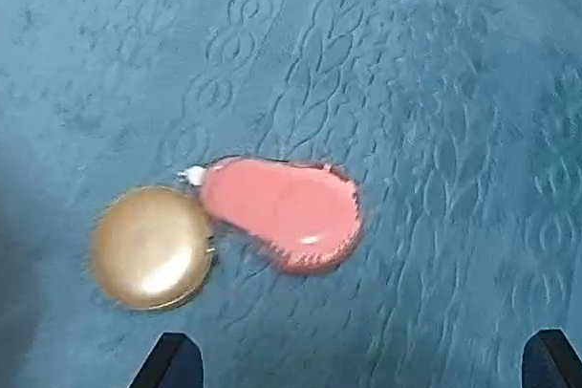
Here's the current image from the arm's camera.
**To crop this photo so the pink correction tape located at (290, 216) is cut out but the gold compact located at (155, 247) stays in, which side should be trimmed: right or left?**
right

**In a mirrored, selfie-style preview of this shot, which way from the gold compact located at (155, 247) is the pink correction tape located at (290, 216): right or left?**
left

